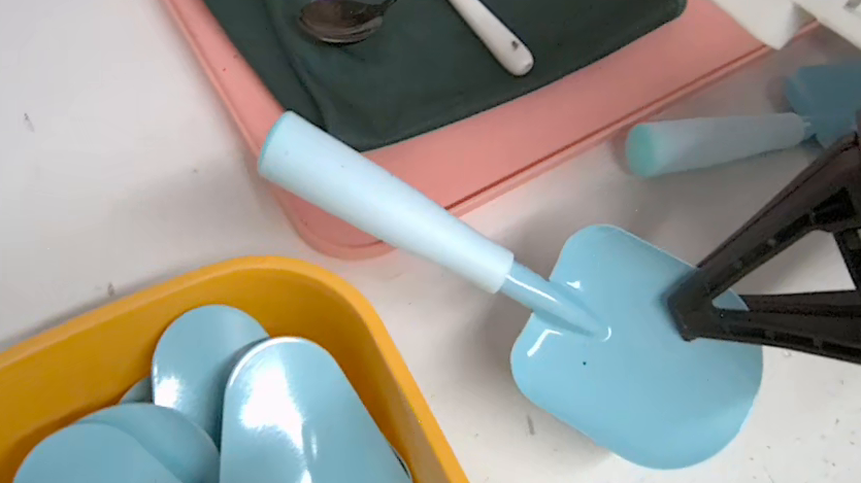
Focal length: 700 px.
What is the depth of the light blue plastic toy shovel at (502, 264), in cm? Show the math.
Physical size ≈ 20.1 cm
Edges: (277, 122), (745, 419)
Size in pixels = √((745 − 277)² + (419 − 122)²) = 554 px
Distance from the camera = focal length × physical size ÷ size in pixels = 700 × 20.1 ÷ 554 = 25.4 cm
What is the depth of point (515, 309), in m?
0.325
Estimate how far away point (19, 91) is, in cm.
38.6
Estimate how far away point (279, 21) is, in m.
0.399
